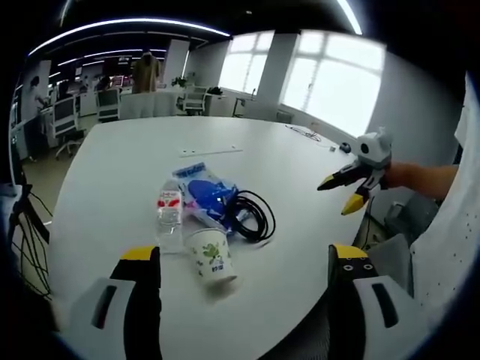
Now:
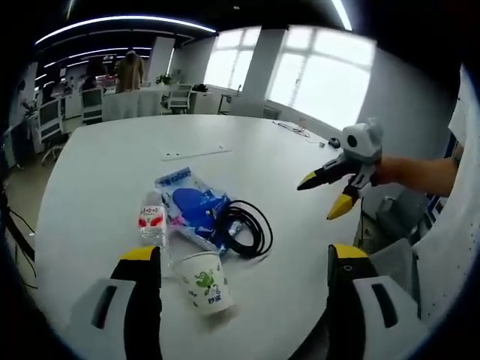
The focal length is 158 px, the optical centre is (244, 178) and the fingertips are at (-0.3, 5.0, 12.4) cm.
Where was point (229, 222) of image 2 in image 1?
[237, 210]
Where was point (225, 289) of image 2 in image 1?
[228, 261]
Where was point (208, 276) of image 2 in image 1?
[214, 247]
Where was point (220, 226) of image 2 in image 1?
[228, 212]
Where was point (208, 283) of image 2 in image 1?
[214, 254]
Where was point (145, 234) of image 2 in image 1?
[162, 214]
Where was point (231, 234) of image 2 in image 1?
[238, 219]
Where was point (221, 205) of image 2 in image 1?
[231, 194]
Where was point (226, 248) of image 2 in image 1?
[233, 231]
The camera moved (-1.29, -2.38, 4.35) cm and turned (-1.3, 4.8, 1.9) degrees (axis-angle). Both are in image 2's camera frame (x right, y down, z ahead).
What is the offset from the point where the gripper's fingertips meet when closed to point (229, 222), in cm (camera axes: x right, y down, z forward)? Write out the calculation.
In image 1: (237, 210)
Lens distortion: too large to triangulate
Depth by eye: about 30.2 cm
Right of the camera: about -2.9 cm
Down from the camera: about 8.7 cm
Offset = (right, down, depth) - fingertips = (-2.9, 8.7, 30.2) - (-0.3, 5.0, 12.4) = (-2.6, 3.7, 17.8) cm
Between the fingers? no
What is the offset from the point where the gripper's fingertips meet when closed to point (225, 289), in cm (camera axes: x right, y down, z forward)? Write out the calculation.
In image 1: (228, 261)
Lens distortion: too large to triangulate
Depth by eye: about 16.4 cm
Right of the camera: about -2.4 cm
Down from the camera: about 14.0 cm
Offset = (right, down, depth) - fingertips = (-2.4, 14.0, 16.4) - (-0.3, 5.0, 12.4) = (-2.1, 9.0, 4.0) cm
Between the fingers? no
